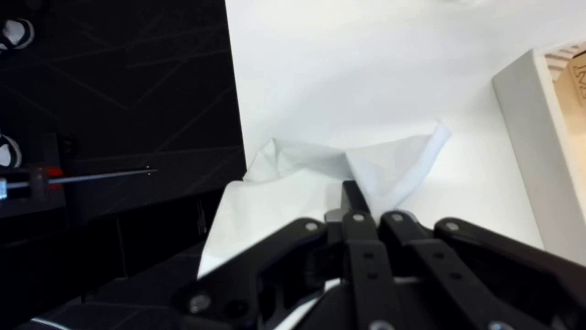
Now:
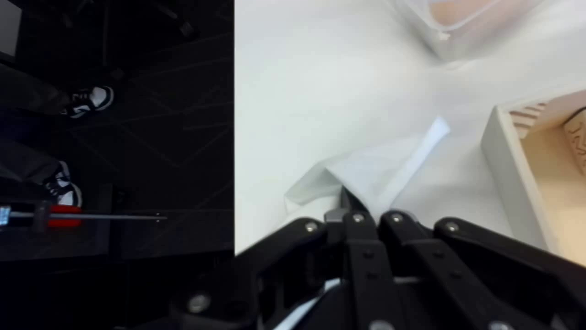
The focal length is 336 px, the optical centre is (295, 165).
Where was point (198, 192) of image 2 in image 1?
[156, 135]
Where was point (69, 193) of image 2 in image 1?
[4, 147]
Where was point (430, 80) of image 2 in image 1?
[446, 17]
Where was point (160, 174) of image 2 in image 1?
[108, 119]
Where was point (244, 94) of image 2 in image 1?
[243, 35]
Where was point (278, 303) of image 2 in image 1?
on the gripper
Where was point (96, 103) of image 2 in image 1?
[13, 41]
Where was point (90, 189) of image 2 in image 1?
[29, 141]
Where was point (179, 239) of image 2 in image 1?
[142, 184]
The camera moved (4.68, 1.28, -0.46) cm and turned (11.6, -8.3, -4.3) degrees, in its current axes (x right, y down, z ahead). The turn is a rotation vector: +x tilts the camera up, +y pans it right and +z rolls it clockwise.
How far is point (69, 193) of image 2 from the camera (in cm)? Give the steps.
In image 1: (4, 147)
Lens distortion: small
Without the rotation = (4, 147) rotated by (-11.6, 8.3, 4.3) degrees = (79, 196)
Parallax in x = 79 - 69 = 10 px
Pixels from centre = 79 - 295 = -216 px
Depth = (focal length · move right - pixels from centre · move ahead) / parallax = (336 · 4.68 - (-216) · (-0.46)) / 10 = (1572.48 - 99.36) / 10 = 1473.12 / 10 = 147.3 cm
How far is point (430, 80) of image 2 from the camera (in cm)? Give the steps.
In image 1: (446, 17)
Lens distortion: small
Without the rotation = (446, 17) rotated by (-11.6, 8.3, 4.3) degrees = (505, 98)
Parallax in x = 505 - 430 = 75 px
Pixels from centre = 505 - 295 = 210 px
Depth = (focal length · move right - pixels from centre · move ahead) / parallax = (336 · 4.68 - 210 · (-0.46)) / 75 = (1572.48 - (-96.6)) / 75 = 1669.08 / 75 = 22.3 cm
